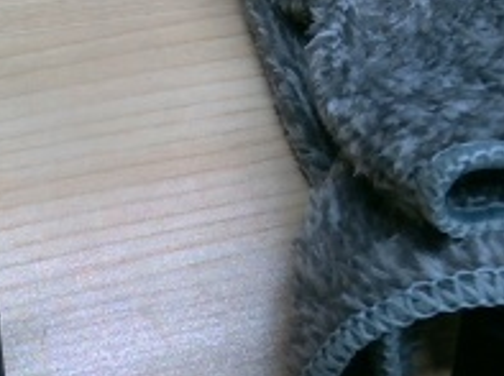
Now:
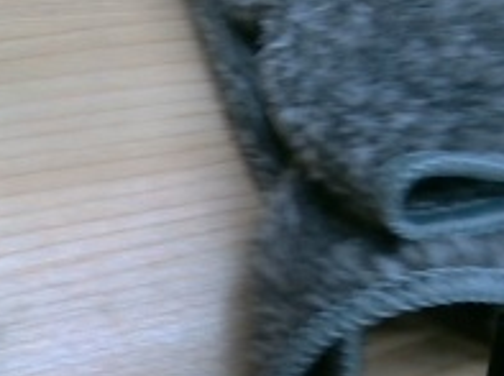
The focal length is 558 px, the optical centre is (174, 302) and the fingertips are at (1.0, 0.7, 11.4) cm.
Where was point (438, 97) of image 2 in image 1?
[500, 80]
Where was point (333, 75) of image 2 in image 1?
[385, 62]
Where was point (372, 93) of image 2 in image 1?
[425, 80]
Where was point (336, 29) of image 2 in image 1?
[393, 13]
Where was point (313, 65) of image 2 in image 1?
[363, 53]
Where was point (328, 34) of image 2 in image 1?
[383, 19]
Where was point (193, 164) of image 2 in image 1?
[242, 162]
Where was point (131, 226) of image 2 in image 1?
[177, 226]
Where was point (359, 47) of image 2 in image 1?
[417, 31]
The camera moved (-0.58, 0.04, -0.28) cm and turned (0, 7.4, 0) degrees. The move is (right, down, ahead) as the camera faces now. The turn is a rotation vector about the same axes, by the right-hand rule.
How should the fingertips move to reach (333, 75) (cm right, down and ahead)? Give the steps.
Same point in image 1: (385, 62)
Lens distortion: small
With the camera's turn undone = (385, 62) rotated by (0, -7.4, 0) degrees = (306, 71)
Parallax in x = 306 - 333 = -27 px
Pixels from centre = 306 - 174 = 132 px
Depth = (focal length * move right - pixels from centre * move ahead) / parallax = (558 * (-0.58) - 132 * (-0.28)) / (-27) = (-323.64 - (-36.96)) / (-27) = -286.68 / (-27) = 10.6 cm
Right of the camera = (x - centre x) * depth / focal length = (333 - 174) * 10.6 / 558 = 3.0 cm
Down from the camera = (y - centre y) * depth / focal length = (75 - 302) * 10.6 / 558 = -4.3 cm
Offset = (right, down, depth) - fingertips = (3.0, -4.3, 10.6) - (1.0, 0.7, 11.4) = (2.0, -5.0, -0.8) cm
Between the fingers? no
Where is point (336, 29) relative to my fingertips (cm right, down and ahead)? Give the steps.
Same point in image 1: (393, 13)
Lens distortion: small
With the camera's turn undone = (393, 13) rotated by (0, -7.4, 0) degrees = (313, 25)
Parallax in x = 313 - 336 = -23 px
Pixels from centre = 313 - 174 = 139 px
Depth = (focal length * move right - pixels from centre * move ahead) / parallax = (558 * (-0.58) - 139 * (-0.28)) / (-23) = (-323.64 - (-38.92)) / (-23) = -284.72 / (-23) = 12.4 cm
Right of the camera = (x - centre x) * depth / focal length = (336 - 174) * 12.4 / 558 = 3.6 cm
Down from the camera = (y - centre y) * depth / focal length = (29 - 302) * 12.4 / 558 = -6.1 cm
Offset = (right, down, depth) - fingertips = (3.6, -6.1, 12.4) - (1.0, 0.7, 11.4) = (2.6, -6.8, 1.0) cm
Between the fingers? no
